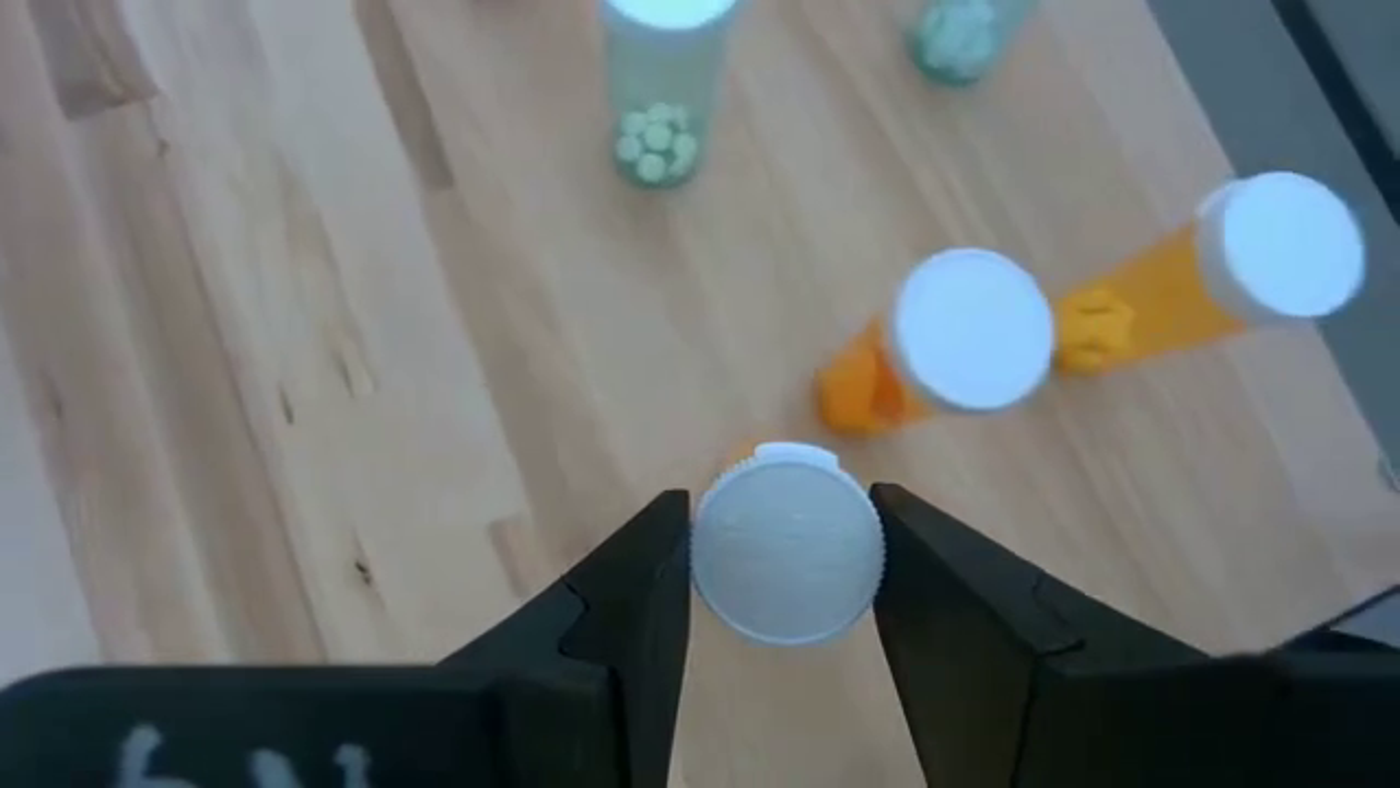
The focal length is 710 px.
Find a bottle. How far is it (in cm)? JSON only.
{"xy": [663, 33], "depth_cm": 11.5}
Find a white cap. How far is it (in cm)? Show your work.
Location: (790, 537)
Edge pixels: (719, 479), (858, 618)
Apparent size = sqrt((858 - 719)^2 + (618 - 479)^2) = 197 px
Actual size: about 2.6 cm
Distance = focal length * actual size / apparent size = 710 * 2.6 / 197 = 9.4 cm
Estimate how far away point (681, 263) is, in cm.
17.1
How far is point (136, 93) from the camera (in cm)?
31.2
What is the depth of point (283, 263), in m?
0.31
